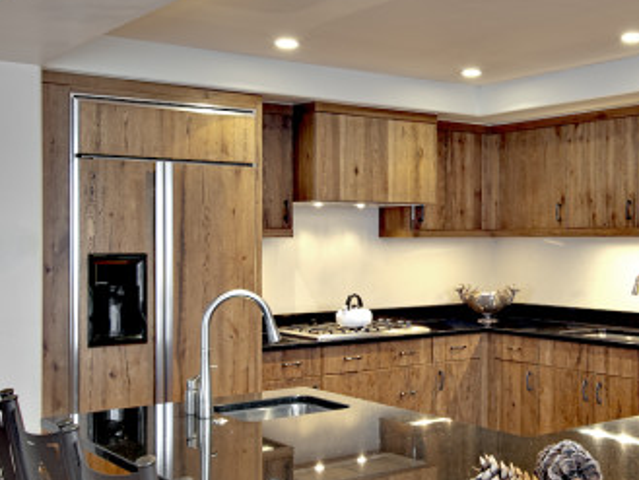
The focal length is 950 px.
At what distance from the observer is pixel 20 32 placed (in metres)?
3.78

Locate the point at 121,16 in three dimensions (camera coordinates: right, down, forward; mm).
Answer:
(-672, -778, 3433)

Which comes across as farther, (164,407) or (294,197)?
(294,197)

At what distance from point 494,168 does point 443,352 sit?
1.44 meters

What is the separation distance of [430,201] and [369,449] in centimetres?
359

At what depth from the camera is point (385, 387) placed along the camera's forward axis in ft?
18.9

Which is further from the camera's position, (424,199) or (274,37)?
(424,199)

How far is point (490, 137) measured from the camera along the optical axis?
6579 mm

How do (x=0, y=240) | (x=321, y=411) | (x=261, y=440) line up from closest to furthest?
1. (x=261, y=440)
2. (x=321, y=411)
3. (x=0, y=240)

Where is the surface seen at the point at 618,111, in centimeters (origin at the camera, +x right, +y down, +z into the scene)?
(182, -79, 557)

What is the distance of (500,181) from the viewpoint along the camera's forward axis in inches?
260

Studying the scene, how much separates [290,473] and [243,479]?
0.12 m

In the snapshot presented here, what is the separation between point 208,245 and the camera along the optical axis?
16.4 ft

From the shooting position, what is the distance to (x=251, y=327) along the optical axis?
522cm

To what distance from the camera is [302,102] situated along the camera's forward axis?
18.1 ft

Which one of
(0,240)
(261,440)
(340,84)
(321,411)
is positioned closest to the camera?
(261,440)

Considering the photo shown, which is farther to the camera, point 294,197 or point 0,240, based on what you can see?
point 294,197

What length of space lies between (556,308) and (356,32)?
2935 millimetres

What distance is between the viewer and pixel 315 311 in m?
6.25

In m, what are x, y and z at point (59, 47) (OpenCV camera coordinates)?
(-1.05, -0.79, 4.11)

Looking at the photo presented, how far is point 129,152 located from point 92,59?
47 cm

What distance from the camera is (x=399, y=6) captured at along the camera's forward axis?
3890mm

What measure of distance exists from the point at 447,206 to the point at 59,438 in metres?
4.42
